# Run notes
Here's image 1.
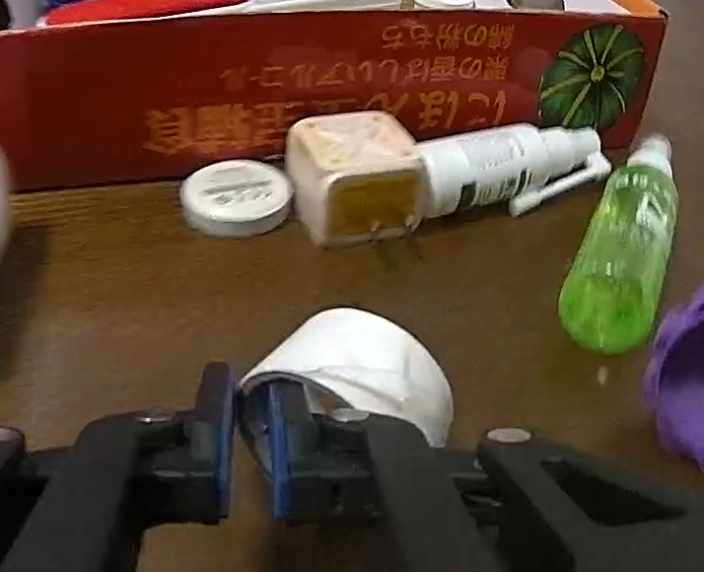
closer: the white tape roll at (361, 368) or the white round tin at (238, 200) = white tape roll
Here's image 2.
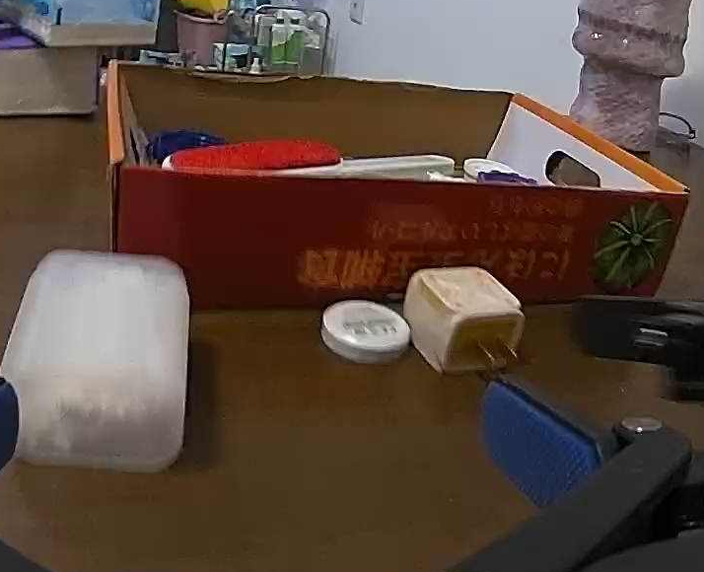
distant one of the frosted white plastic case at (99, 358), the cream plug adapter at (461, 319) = cream plug adapter
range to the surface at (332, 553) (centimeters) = 22.1
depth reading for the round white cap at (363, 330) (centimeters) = 32.8
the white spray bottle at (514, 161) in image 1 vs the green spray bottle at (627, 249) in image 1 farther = white spray bottle
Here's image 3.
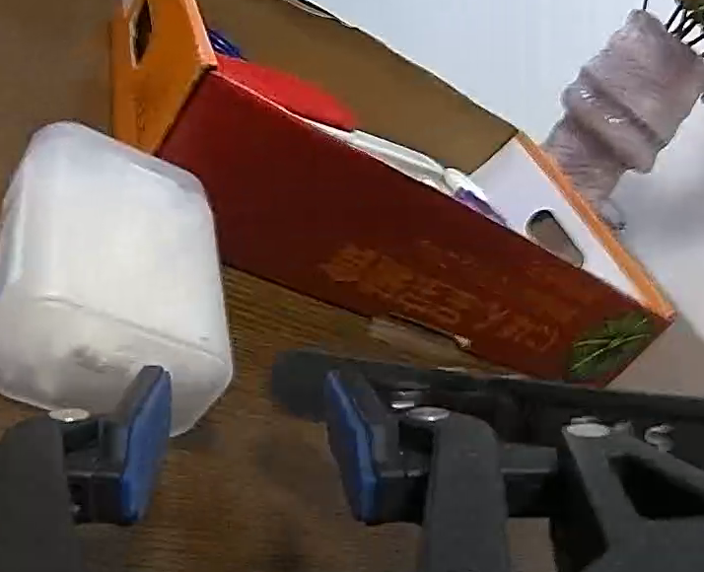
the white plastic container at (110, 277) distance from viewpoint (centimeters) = 17.4
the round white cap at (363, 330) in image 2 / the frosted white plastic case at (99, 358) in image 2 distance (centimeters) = 13.3
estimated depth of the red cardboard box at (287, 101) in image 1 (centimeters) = 27.7
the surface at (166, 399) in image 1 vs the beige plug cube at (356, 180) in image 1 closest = surface at (166, 399) in image 1
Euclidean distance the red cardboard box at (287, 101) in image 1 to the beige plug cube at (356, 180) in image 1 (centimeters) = 5.4
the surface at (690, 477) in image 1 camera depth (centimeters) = 19.2
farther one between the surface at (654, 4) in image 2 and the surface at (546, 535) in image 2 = surface at (654, 4) in image 2
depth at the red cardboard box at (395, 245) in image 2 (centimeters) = 34.7
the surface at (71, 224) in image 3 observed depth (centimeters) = 17.9
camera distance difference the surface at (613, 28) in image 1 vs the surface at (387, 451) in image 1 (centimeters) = 19.6
